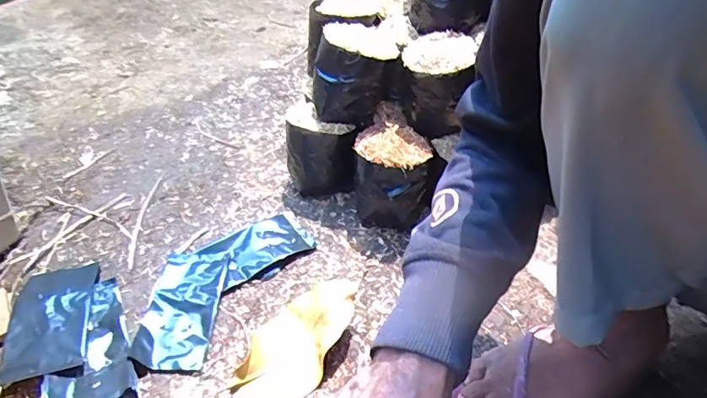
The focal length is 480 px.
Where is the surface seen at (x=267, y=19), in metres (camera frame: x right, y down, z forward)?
(-0.193, -0.404, 1.086)

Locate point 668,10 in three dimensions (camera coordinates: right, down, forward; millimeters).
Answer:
(112, -67, 171)

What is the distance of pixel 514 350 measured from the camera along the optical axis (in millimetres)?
475

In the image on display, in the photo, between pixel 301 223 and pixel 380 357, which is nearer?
pixel 380 357

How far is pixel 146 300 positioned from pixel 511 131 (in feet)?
1.425

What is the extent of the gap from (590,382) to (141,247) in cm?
51.0

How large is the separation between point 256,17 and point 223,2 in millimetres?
99

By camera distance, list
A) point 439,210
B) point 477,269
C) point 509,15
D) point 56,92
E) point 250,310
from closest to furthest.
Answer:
point 509,15, point 477,269, point 439,210, point 250,310, point 56,92

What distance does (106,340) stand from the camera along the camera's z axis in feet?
1.589

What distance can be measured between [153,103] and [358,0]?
0.394 m

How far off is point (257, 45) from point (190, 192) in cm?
45.0

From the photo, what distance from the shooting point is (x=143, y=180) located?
2.283 ft

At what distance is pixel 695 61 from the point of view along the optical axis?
17.4cm

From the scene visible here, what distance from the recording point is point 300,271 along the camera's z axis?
57.9cm

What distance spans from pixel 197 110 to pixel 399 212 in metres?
0.415

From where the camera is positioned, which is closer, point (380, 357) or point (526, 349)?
point (380, 357)

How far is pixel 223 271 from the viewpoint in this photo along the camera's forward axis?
1.844 feet

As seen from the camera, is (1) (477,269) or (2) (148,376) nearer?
(1) (477,269)

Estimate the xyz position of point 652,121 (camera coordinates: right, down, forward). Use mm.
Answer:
(122, -31, 196)

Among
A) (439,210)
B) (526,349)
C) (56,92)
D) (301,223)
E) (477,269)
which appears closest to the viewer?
(477,269)

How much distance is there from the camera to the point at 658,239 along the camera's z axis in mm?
279

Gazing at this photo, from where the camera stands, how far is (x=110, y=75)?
895 mm

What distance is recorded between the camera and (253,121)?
809 mm
